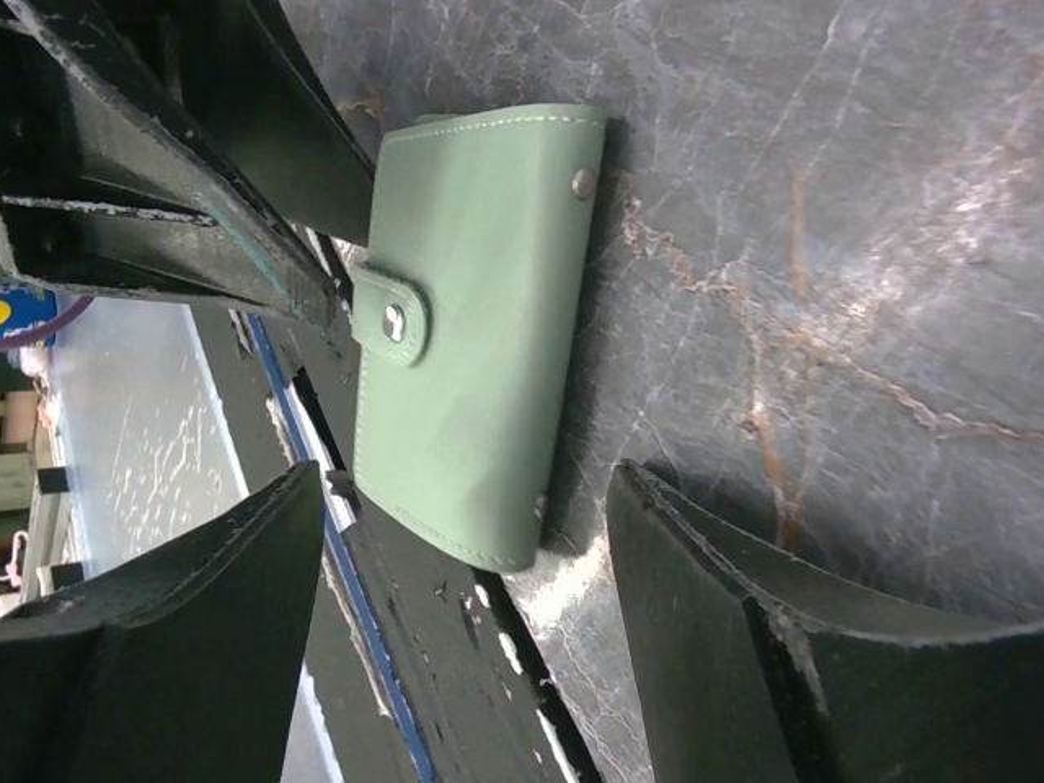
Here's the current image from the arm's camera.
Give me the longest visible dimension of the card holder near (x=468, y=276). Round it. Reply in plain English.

Based on the photo, the length of the card holder near (x=468, y=276) is estimated at 4 inches.

